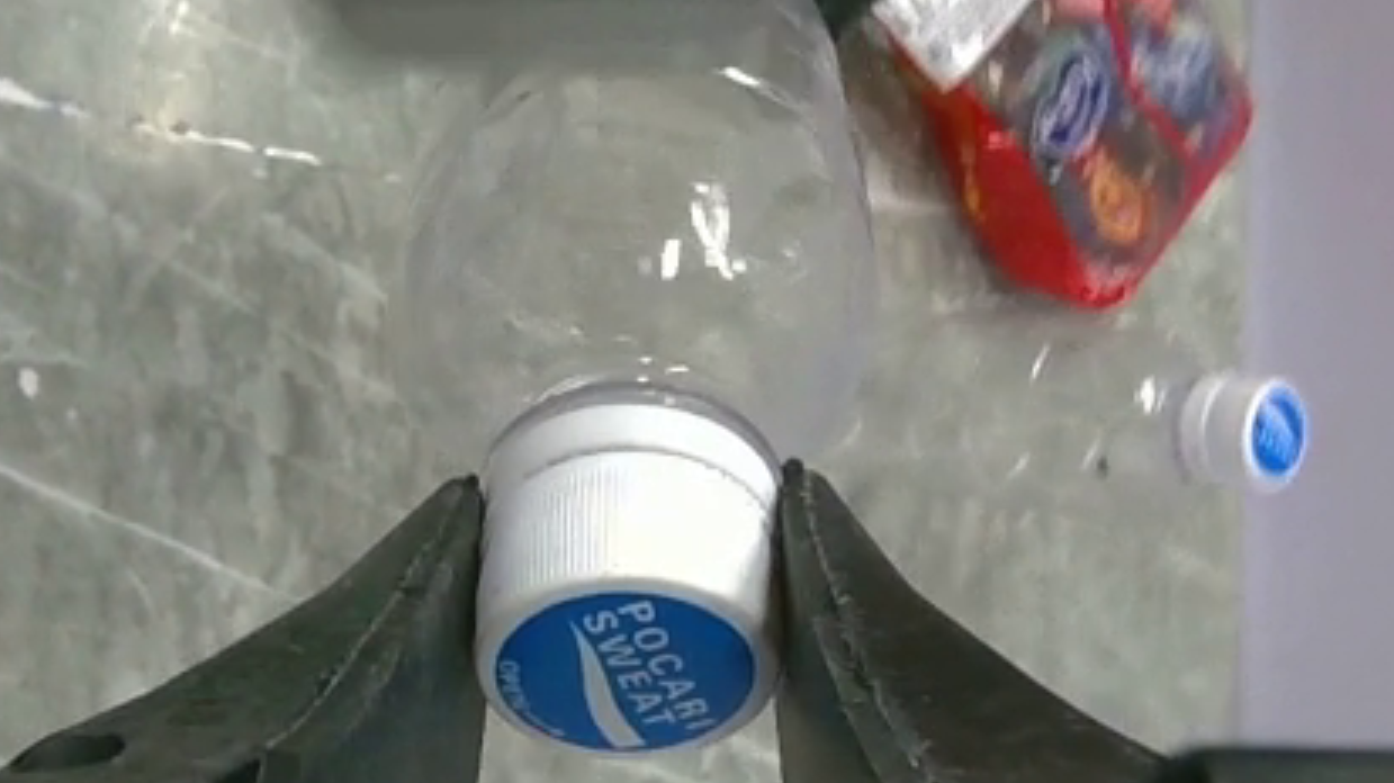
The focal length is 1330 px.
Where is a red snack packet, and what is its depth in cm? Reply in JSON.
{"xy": [1061, 52], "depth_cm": 56.0}
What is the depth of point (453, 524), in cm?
12.5
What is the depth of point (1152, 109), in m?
0.59
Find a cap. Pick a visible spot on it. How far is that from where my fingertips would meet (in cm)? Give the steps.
Where the fingertips would meet: pixel (629, 505), depth ≈ 14.9 cm
Cap: pixel (626, 575), depth ≈ 12.0 cm
Ahead = object depth − fingertip depth = 12.0 − 14.9 = -2.9 cm
Right of the fingertips ≈ 0.1 cm
Down from the fingertips ≈ 0.3 cm
Straight-line distance = √(ahead² + right² + down²) = √((-2.9)² + 0.1² + 0.3²) = 2.9 cm
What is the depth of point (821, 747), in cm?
9.2
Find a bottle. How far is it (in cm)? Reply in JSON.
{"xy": [632, 312], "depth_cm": 15.2}
